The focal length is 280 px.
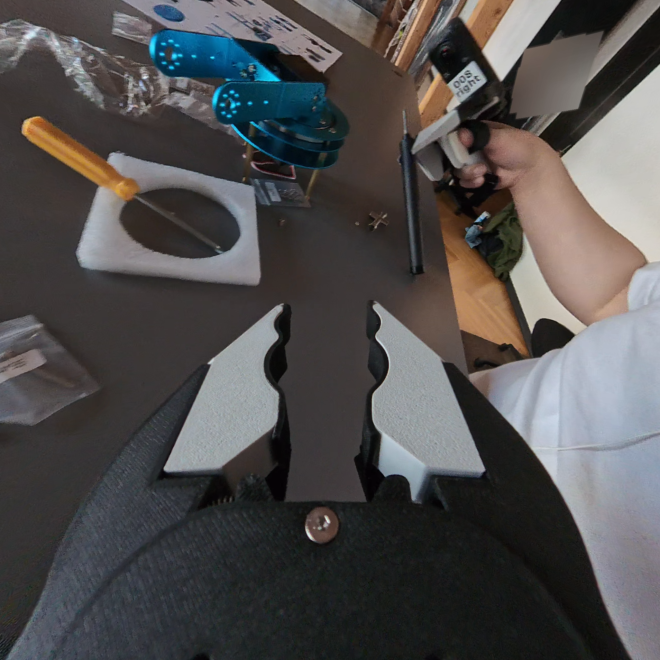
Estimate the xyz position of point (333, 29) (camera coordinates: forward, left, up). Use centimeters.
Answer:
(78.0, -1.2, 83.7)

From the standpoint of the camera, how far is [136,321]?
0.604ft

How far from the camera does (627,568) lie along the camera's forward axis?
0.171 meters

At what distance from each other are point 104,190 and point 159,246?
2.12 inches

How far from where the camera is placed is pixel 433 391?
3.23 inches

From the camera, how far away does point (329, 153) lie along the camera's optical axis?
0.958 feet

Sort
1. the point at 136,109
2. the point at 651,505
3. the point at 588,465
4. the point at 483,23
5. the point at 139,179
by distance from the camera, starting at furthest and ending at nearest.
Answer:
the point at 483,23, the point at 136,109, the point at 139,179, the point at 588,465, the point at 651,505

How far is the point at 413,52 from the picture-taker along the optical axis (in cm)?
379.4

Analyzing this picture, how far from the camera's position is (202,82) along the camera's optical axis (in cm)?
36.9

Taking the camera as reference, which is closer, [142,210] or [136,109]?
[142,210]

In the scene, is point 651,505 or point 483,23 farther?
point 483,23

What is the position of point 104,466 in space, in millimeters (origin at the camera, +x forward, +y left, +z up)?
(143, 115, -70)

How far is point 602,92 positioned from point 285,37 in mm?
5579

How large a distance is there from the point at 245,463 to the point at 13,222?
24.5 cm

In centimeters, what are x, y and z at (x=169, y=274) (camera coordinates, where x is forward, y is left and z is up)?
(20.1, 11.5, 4.0)

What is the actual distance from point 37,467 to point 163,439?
123mm

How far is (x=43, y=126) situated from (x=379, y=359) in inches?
10.68

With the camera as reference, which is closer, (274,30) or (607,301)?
(607,301)

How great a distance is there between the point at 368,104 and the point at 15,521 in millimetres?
751

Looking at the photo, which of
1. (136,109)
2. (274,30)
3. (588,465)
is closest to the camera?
(588,465)

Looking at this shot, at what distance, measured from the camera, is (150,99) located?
11.99 inches

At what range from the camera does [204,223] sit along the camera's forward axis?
24.9cm

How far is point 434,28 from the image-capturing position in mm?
4242
